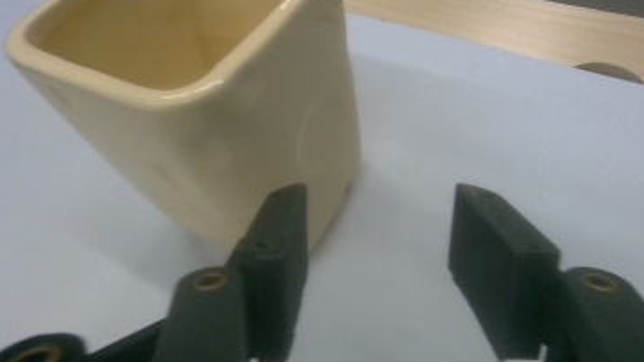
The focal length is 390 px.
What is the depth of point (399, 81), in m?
0.249
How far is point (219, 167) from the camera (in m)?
0.112
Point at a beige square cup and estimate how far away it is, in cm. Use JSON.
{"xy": [188, 65], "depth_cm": 17.4}
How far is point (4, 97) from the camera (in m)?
0.285
